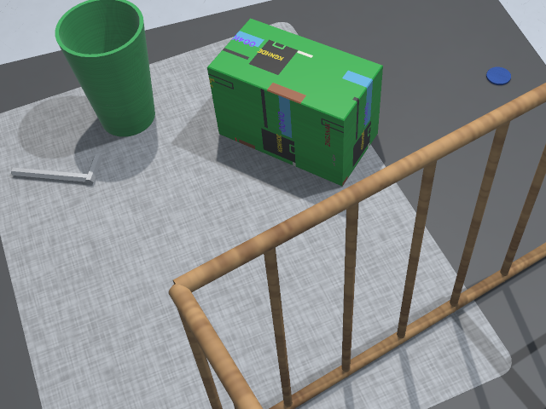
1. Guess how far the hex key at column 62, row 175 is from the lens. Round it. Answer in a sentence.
Looking through the camera, the hex key at column 62, row 175 is about 62 centimeters away.
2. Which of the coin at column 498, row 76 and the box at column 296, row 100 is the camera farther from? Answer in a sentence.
In terms of distance to the camera, between the coin at column 498, row 76 and the box at column 296, row 100 the larger belongs to the coin.
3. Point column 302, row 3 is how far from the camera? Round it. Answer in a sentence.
The photo places point column 302, row 3 at a depth of 74 centimeters.
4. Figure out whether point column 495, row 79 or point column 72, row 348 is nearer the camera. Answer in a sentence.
Out of point column 72, row 348 and point column 495, row 79, closest to the camera is point column 72, row 348.
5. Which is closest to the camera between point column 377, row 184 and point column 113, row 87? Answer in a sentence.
Between point column 113, row 87 and point column 377, row 184, the nearer to the camera turns out to be point column 377, row 184.
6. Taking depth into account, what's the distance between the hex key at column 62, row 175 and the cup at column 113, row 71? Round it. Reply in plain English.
Straight-line distance, the hex key at column 62, row 175 to the cup at column 113, row 71: 10 centimeters.
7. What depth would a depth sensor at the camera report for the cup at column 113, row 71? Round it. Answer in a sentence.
The range from the camera to the cup at column 113, row 71 is 58 centimeters.
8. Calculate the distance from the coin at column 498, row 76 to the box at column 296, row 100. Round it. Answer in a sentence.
The box at column 296, row 100 lies at a distance from the coin at column 498, row 76 of about 21 centimeters.
